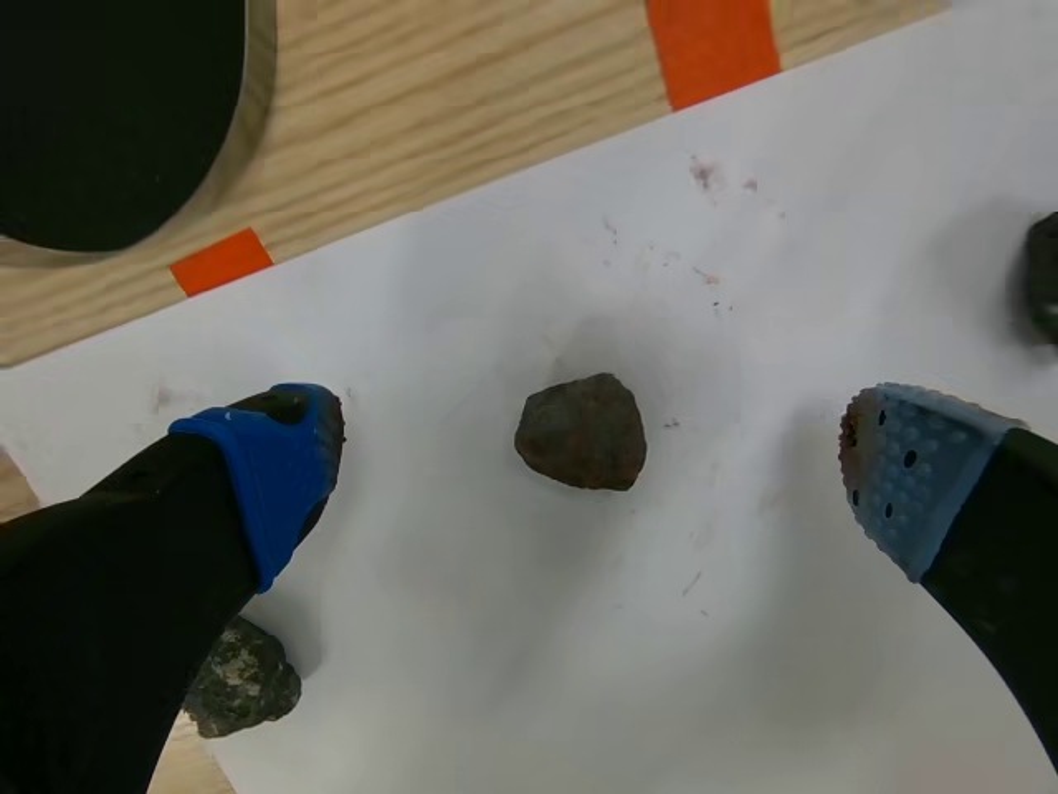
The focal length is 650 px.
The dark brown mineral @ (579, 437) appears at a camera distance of 12cm.
